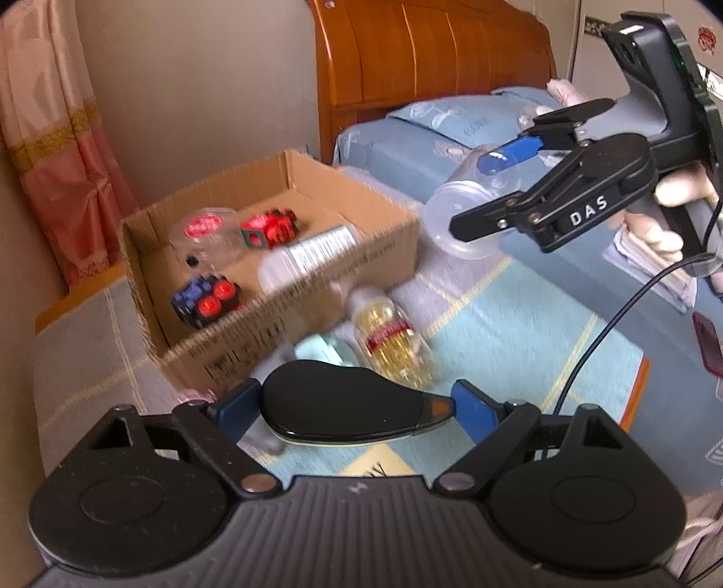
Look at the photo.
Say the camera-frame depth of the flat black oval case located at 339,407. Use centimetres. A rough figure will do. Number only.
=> 13
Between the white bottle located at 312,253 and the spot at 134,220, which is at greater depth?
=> spot at 134,220
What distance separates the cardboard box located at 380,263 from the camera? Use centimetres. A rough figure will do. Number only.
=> 29
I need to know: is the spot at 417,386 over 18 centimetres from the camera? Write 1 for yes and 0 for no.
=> 1
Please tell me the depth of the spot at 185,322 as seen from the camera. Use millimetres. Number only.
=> 279
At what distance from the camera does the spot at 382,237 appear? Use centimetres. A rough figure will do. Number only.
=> 27
